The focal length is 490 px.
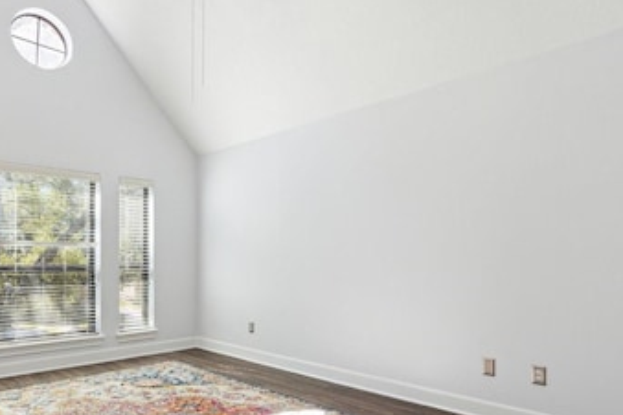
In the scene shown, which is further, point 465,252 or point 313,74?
point 313,74

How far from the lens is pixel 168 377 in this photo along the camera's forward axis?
426cm

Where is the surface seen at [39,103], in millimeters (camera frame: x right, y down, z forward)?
(-2711, -1027, 4649)

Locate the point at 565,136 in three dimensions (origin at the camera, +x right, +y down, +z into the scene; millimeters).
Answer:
(1570, -428, 3427)

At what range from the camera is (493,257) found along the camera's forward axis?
364cm

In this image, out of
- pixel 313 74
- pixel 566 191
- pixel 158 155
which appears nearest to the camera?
pixel 566 191

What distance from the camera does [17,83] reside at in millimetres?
4507

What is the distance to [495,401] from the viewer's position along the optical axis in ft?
11.5

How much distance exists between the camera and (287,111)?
193 inches

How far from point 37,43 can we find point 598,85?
485cm

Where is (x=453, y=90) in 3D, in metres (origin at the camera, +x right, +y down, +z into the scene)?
(1.02, -0.85, 3.96)

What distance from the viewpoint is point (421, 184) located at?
4.06m

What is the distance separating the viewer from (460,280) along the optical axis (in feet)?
12.4

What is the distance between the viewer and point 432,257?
3935 mm

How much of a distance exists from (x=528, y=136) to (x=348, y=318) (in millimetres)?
2033

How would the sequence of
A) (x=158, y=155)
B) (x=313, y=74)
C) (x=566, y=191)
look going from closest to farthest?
(x=566, y=191)
(x=313, y=74)
(x=158, y=155)

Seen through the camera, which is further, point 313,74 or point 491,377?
point 313,74

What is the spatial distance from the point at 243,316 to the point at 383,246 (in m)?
1.97

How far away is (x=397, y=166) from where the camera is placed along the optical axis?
4.22 meters

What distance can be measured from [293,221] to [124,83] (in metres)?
2.47

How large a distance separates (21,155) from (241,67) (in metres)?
2.29

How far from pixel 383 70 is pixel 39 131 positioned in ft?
10.8
